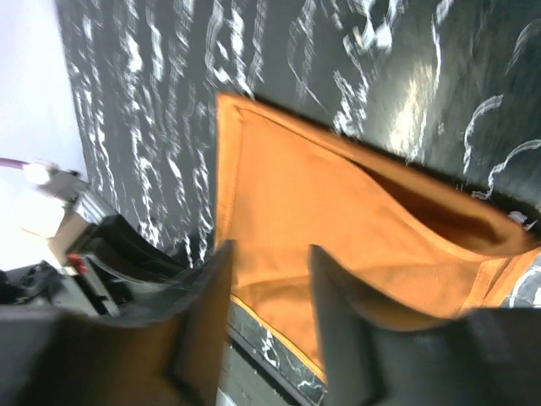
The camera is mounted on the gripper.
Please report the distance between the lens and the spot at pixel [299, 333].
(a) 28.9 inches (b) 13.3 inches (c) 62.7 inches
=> (b)
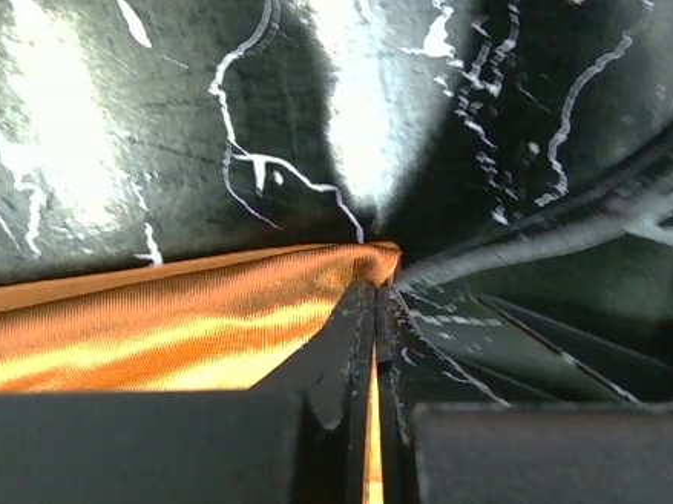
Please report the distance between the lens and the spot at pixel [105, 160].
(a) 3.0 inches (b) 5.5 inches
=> (b)
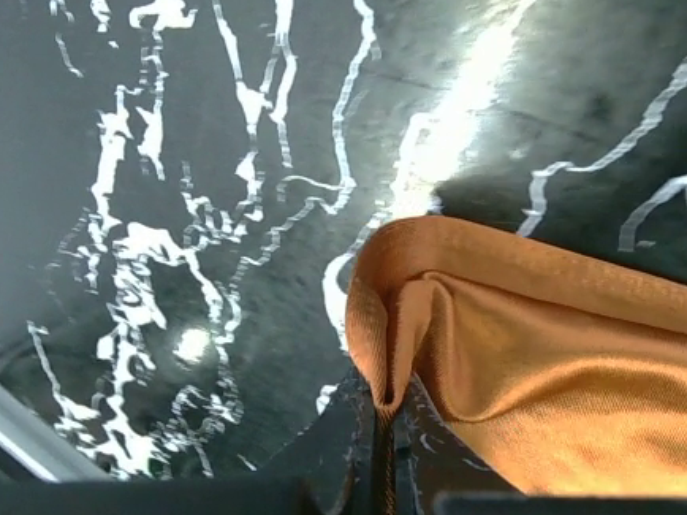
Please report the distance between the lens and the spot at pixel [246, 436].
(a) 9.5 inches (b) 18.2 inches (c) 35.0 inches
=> (a)
